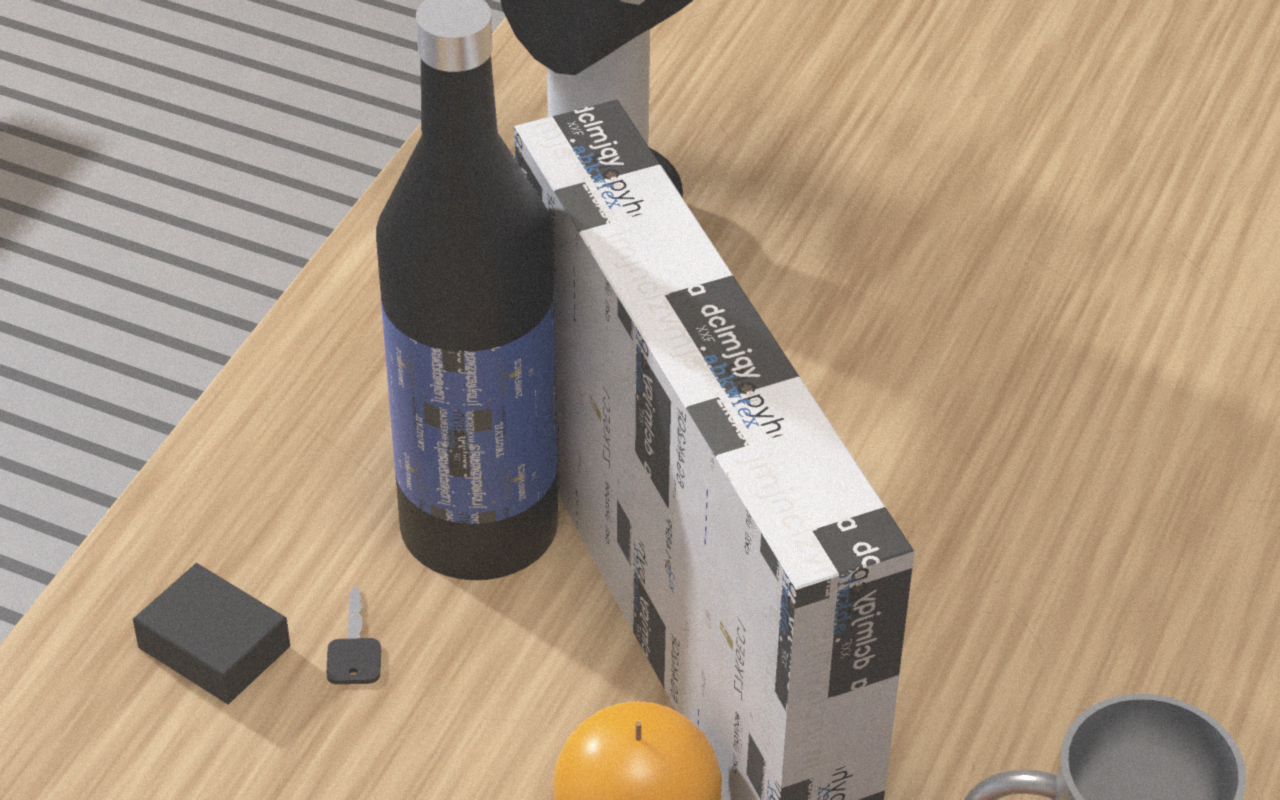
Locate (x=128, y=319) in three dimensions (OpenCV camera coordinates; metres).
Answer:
(-0.493, -0.078, 2.600)

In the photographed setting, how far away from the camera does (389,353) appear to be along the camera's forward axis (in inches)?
46.74

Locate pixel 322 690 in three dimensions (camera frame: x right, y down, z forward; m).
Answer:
(-0.143, 0.131, 1.216)

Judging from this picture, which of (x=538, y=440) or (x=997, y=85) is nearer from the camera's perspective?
(x=538, y=440)

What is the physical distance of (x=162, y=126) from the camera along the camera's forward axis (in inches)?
110.39

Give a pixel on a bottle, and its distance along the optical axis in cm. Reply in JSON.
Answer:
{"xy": [468, 321], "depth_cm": 114.3}

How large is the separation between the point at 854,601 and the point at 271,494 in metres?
0.38

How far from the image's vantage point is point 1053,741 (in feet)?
3.93

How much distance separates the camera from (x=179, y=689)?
121.5 cm

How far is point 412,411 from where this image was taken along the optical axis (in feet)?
3.92

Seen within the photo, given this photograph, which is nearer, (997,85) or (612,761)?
(612,761)

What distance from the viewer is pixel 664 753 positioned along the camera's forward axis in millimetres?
1113

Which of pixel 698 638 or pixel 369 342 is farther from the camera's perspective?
pixel 369 342

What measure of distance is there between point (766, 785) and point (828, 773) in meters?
0.03

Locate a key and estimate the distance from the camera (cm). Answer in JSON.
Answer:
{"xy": [354, 651], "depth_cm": 122.8}

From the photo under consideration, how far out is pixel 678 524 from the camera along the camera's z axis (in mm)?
1123

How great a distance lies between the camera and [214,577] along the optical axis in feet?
4.05

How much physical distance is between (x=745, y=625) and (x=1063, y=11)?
62.5cm

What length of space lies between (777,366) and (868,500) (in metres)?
0.08
